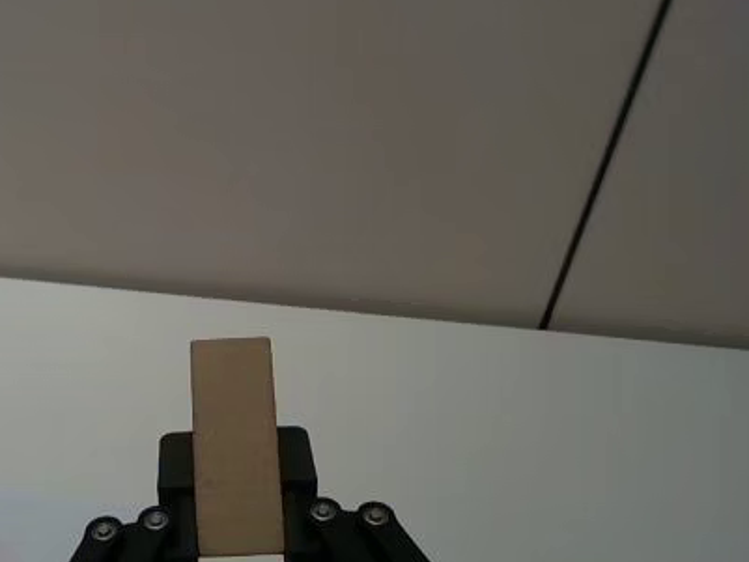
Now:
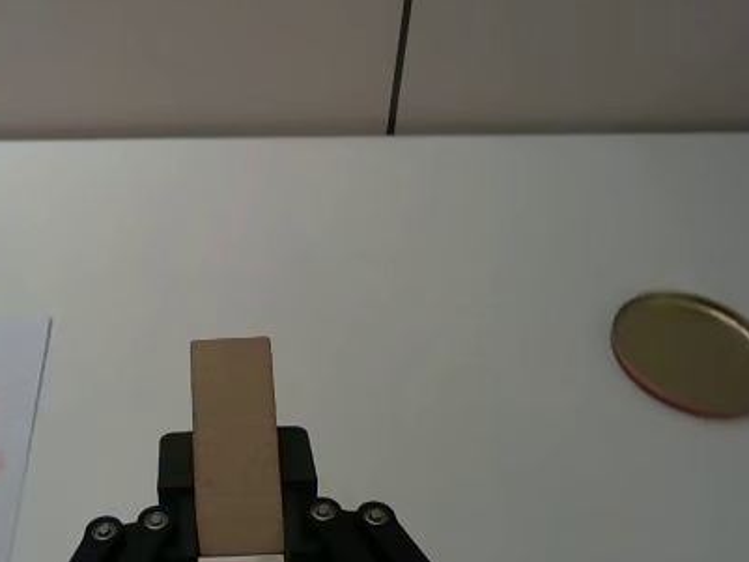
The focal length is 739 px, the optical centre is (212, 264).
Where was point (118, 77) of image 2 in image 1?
[273, 246]
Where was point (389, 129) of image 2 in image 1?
[542, 324]
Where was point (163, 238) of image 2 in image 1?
[316, 427]
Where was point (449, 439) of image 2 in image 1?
out of view
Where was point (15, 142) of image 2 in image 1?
[157, 297]
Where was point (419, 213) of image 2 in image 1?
[586, 428]
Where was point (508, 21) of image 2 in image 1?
[690, 236]
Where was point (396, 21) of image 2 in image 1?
[572, 225]
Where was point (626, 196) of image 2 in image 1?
out of view
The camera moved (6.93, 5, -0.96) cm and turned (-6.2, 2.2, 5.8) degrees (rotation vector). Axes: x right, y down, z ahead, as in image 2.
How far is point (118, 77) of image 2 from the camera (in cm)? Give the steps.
In image 1: (273, 246)
Lens distortion: small
Without the rotation = (273, 246) rotated by (6.2, -2.2, -5.8) degrees = (239, 161)
Parallax in x = 239 - 118 = 121 px
Pixels from centre = 239 - 212 = 27 px
Depth = (focal length × move right - pixels from centre × move ahead) / parallax = (739 × 6.93 - 27 × (-0.96)) / 121 = (5121.27 - (-25.92)) / 121 = 5147.19 / 121 = 42.5 cm
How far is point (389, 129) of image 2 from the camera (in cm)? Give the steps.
In image 1: (542, 324)
Lens distortion: small
Without the rotation = (542, 324) rotated by (6.2, -2.2, -5.8) degrees = (509, 212)
Parallax in x = 509 - 389 = 120 px
Pixels from centre = 509 - 212 = 297 px
Depth = (focal length × move right - pixels from centre × move ahead) / parallax = (739 × 6.93 - 297 × (-0.96)) / 120 = (5121.27 - (-285.12)) / 120 = 5406.39 / 120 = 45.1 cm
